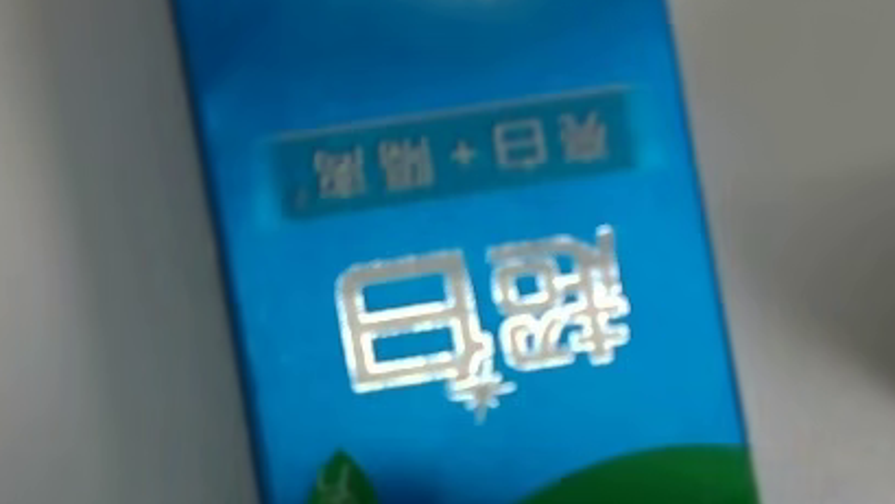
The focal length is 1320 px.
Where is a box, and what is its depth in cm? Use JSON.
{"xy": [487, 452], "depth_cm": 14.4}
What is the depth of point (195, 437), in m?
0.18
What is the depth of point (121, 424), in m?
0.18
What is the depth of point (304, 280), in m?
0.14
